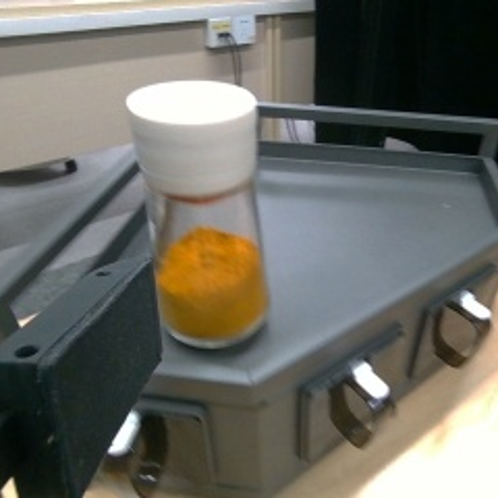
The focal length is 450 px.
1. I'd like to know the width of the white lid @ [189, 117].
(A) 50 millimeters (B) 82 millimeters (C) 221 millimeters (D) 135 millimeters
(A) 50 millimeters
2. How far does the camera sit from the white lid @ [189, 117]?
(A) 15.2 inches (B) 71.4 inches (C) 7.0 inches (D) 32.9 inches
(C) 7.0 inches
